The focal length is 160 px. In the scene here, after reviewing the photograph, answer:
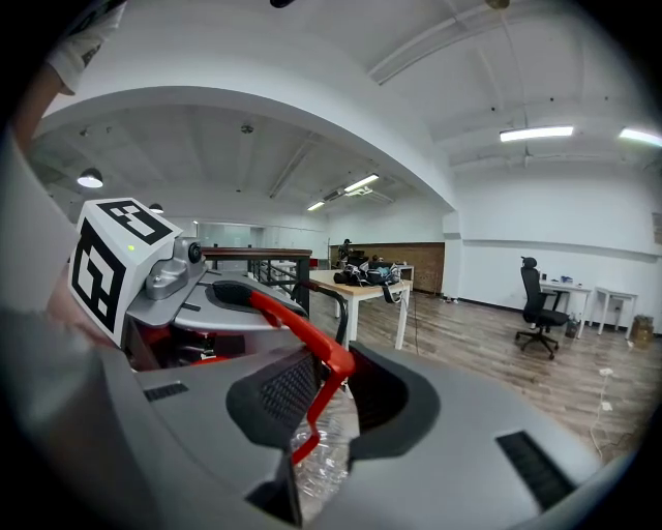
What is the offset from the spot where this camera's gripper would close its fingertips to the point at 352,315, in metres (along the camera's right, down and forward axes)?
(0.148, 0.299, 0.928)

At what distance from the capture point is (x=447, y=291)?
347.3 cm

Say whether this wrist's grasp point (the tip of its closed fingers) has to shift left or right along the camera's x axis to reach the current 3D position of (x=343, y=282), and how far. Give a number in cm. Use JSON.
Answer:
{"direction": "right", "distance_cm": 10.8}

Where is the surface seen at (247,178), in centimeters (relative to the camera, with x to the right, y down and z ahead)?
(-301.8, -307.9, 475.8)

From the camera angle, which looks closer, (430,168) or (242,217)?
(430,168)

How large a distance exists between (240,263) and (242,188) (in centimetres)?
330.5

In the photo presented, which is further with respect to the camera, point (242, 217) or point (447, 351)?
point (242, 217)

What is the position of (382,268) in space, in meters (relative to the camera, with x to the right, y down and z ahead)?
(0.460, 0.040, 1.375)

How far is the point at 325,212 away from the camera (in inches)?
267.10

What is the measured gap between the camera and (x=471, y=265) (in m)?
3.07

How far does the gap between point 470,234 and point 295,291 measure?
420.9 cm

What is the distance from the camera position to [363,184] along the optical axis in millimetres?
3941

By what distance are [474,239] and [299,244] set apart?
575.2 centimetres

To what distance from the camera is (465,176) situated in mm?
2839

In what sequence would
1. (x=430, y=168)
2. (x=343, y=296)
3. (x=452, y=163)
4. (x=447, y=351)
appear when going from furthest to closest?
(x=452, y=163) → (x=430, y=168) → (x=447, y=351) → (x=343, y=296)

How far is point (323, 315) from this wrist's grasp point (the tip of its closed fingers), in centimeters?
263.8

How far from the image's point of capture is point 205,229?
5279mm

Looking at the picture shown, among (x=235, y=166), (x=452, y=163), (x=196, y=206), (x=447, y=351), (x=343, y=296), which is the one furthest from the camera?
(x=196, y=206)

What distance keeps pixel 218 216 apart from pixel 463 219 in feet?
26.72

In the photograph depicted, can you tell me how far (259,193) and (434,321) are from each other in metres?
7.25

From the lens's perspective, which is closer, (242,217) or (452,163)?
(452,163)

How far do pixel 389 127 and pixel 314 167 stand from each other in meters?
3.03

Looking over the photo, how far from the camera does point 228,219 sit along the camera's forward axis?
5.46 metres

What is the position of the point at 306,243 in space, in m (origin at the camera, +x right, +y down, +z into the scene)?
(-1.036, -0.845, 6.300)

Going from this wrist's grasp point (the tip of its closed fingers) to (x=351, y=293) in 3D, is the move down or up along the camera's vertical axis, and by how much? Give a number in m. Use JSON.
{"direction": "down", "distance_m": 0.144}

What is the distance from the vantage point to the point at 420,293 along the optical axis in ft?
13.89

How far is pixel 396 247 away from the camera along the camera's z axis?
16.217ft
